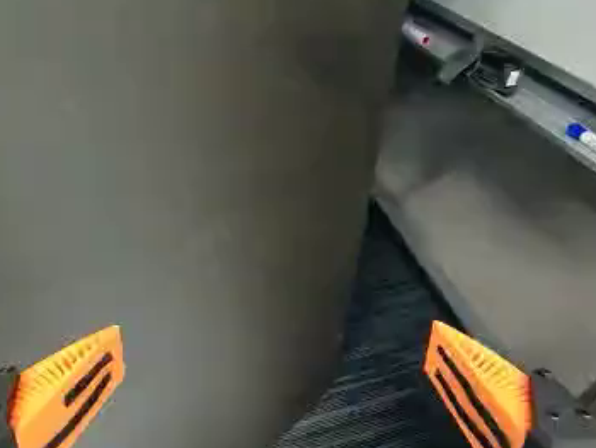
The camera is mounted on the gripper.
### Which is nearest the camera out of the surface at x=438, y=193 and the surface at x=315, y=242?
The surface at x=315, y=242.

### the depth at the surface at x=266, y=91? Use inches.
14.4 inches.

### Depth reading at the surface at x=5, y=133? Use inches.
9.4 inches.

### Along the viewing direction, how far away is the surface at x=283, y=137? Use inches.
16.2 inches.

